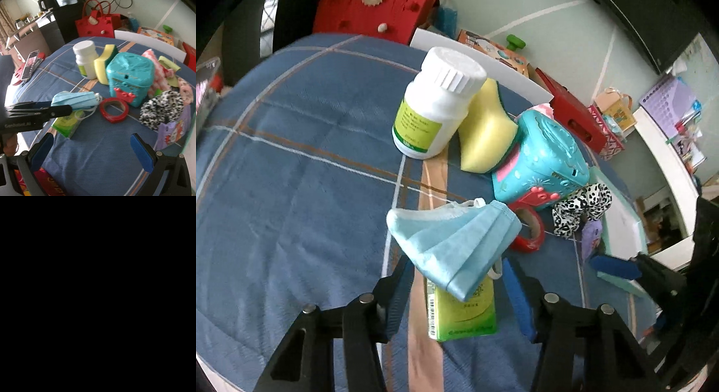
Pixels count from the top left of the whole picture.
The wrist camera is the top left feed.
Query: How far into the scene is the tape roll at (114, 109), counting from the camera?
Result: ~19.3 cm
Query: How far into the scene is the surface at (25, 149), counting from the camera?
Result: ~16.0 cm
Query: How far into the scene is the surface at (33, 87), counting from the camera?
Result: ~28.6 cm
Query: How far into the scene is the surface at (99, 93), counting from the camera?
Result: ~22.4 cm
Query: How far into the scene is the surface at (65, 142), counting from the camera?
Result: ~16.6 cm
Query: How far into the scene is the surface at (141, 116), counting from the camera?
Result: ~15.8 cm
